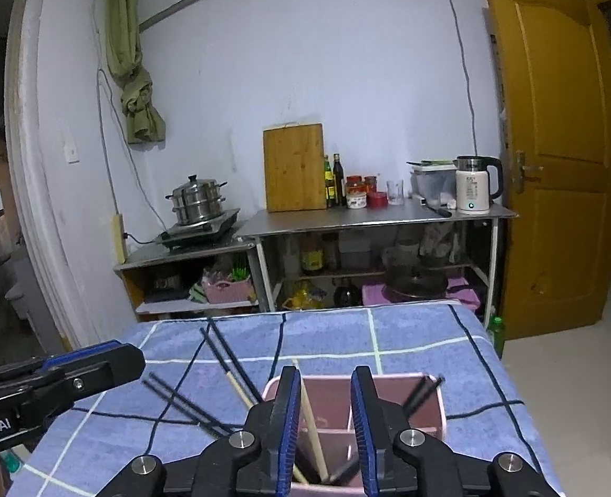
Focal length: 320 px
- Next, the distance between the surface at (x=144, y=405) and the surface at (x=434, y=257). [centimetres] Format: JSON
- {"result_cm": 145.4}
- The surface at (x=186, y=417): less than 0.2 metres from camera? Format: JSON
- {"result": false}
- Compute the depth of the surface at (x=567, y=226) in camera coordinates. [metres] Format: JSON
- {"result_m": 1.214}
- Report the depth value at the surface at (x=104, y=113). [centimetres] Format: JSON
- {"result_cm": 132.6}
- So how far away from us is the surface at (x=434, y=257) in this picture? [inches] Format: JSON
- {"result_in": 60.8}
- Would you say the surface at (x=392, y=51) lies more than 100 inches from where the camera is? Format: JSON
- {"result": false}
